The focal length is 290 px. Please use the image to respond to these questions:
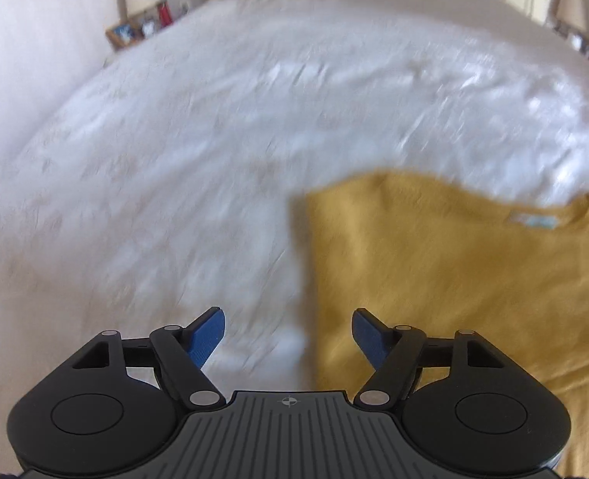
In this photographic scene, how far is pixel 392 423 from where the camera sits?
5.0 cm

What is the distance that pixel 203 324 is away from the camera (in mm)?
108

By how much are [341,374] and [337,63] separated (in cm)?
40.5

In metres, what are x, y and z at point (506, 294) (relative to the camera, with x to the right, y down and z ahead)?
(0.143, 0.036, 0.153)

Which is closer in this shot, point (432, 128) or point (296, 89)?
point (432, 128)

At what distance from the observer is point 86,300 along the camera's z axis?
0.606 feet

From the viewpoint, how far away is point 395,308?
16.2cm

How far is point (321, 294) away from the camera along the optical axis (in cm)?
17.3

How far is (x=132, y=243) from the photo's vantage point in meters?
0.213

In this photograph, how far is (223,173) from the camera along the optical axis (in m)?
0.246

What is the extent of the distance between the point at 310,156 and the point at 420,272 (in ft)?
0.442

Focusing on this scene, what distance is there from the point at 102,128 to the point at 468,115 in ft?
1.717

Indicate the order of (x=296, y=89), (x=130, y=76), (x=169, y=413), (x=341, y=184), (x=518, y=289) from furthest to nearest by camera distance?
(x=130, y=76) > (x=296, y=89) > (x=341, y=184) > (x=518, y=289) > (x=169, y=413)

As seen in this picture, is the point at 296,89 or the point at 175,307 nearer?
the point at 175,307

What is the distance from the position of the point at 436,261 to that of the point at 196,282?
0.163 m

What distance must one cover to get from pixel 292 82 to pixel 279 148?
5.77 inches

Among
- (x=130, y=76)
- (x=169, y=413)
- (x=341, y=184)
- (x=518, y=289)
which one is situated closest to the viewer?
(x=169, y=413)

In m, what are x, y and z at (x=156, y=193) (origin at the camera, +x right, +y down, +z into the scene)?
(-0.129, -0.043, 0.245)

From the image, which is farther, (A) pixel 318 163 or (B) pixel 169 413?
(A) pixel 318 163

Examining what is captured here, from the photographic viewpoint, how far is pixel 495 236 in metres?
0.179

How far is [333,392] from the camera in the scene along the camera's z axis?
62mm

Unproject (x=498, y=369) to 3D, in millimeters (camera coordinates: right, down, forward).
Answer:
(59, 37, 61)

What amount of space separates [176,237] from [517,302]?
10.00 inches
